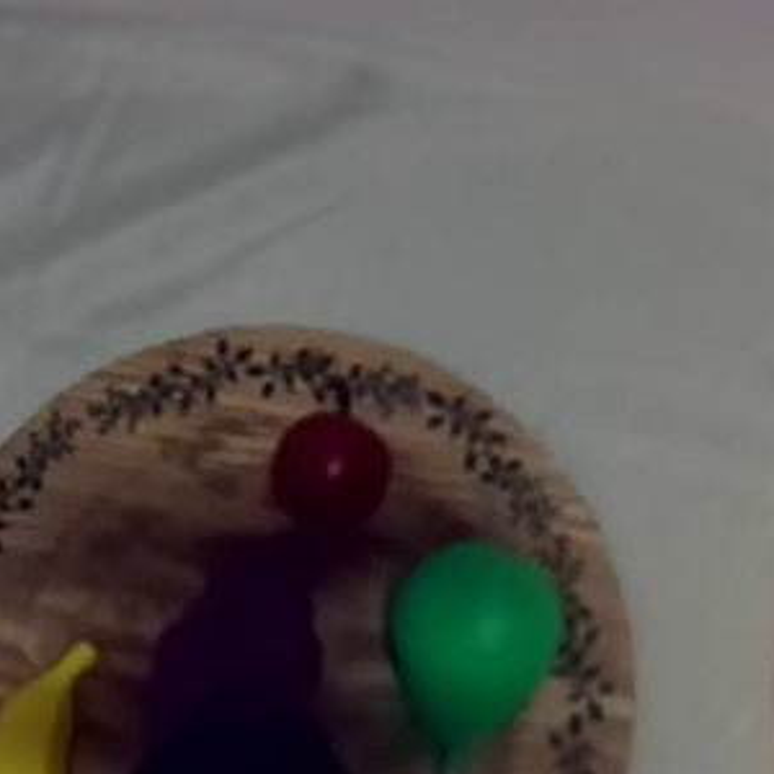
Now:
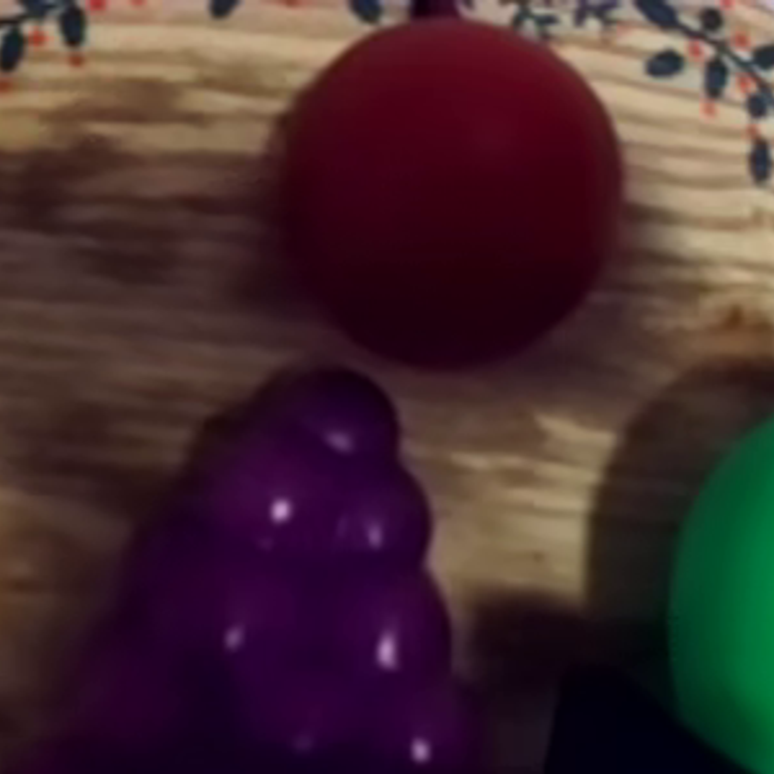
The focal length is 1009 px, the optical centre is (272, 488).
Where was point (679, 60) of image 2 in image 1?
[441, 419]
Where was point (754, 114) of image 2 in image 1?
[471, 441]
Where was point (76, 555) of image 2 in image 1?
[189, 591]
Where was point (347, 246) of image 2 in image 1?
[289, 486]
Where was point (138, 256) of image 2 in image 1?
[226, 484]
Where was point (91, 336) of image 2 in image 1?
[205, 512]
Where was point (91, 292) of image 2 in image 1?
[207, 496]
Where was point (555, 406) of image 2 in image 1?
[375, 553]
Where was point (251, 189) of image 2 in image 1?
[270, 464]
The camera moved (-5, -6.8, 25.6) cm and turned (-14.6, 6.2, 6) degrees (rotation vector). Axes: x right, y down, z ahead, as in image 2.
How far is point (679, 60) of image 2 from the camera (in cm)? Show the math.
Same point in image 1: (441, 419)
Lens distortion: too large to triangulate
Estimated depth: about 14.5 cm
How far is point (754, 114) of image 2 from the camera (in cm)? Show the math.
Same point in image 1: (471, 441)
Lens distortion: too large to triangulate
Estimated depth: about 14.5 cm
